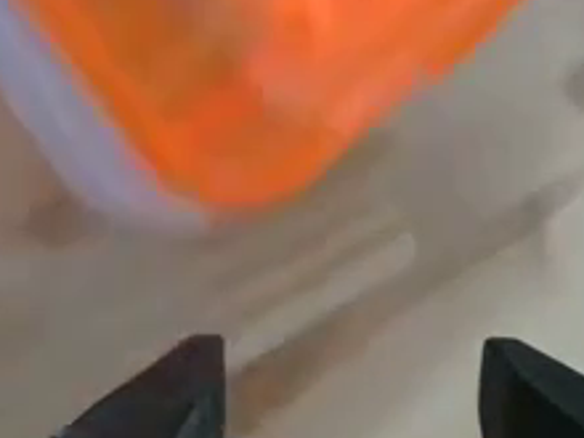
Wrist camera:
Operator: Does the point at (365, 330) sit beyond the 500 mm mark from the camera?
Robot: no
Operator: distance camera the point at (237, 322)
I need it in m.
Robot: 0.21 m
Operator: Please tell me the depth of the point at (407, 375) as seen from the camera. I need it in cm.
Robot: 25 cm
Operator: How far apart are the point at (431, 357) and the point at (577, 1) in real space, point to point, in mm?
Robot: 151 mm
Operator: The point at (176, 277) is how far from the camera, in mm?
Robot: 202 mm
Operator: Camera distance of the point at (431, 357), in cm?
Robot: 25 cm
